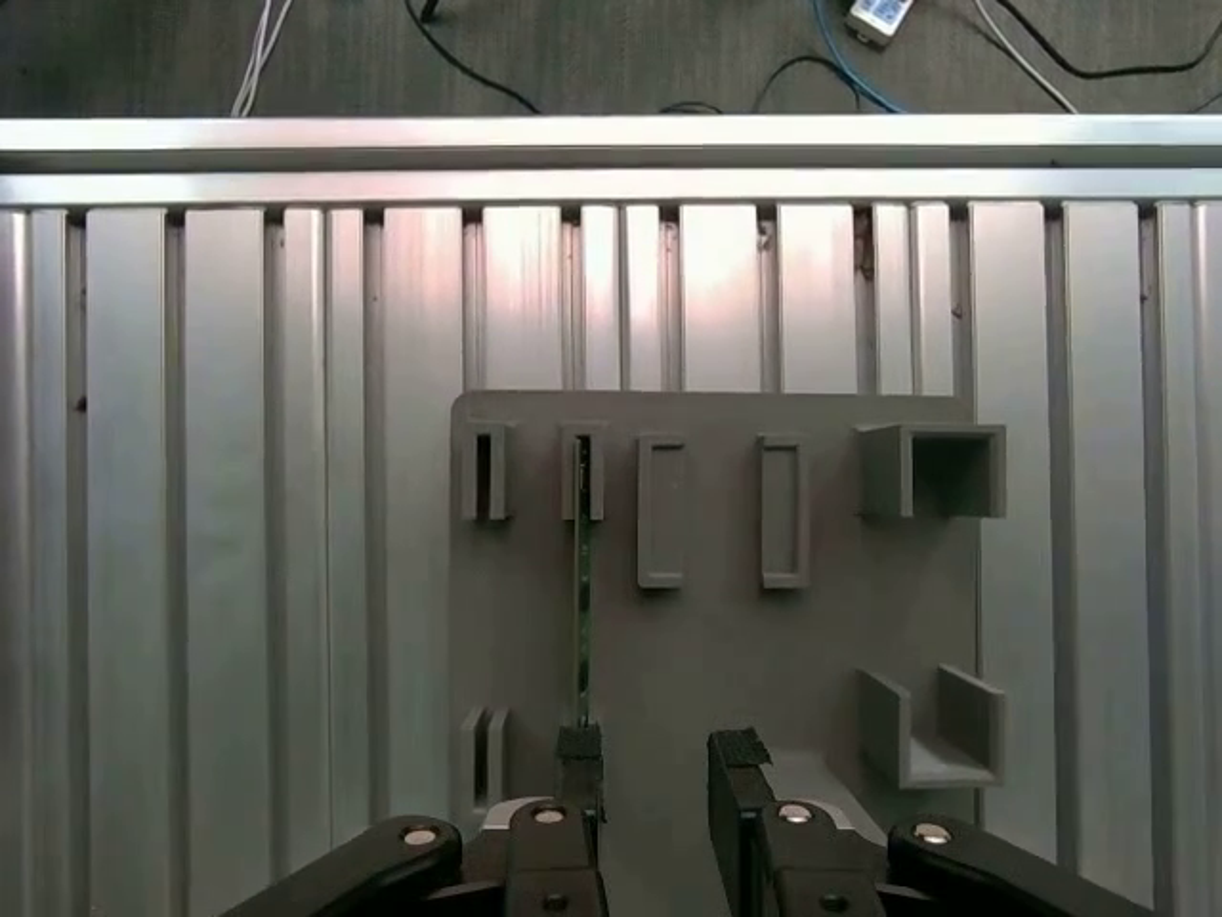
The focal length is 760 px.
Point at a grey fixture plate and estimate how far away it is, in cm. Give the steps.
Position in the image: (745, 606)
Edge pixels: (448, 651), (975, 659)
Size in the image = √((975 − 448)² + (659 − 651)²) = 527 px
Actual size ≈ 20.8 cm
Distance from the camera = focal length × actual size ÷ size in the image = 760 × 20.8 ÷ 527 = 30.0 cm
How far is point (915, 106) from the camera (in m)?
1.162
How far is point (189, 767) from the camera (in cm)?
29.7
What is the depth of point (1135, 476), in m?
0.307
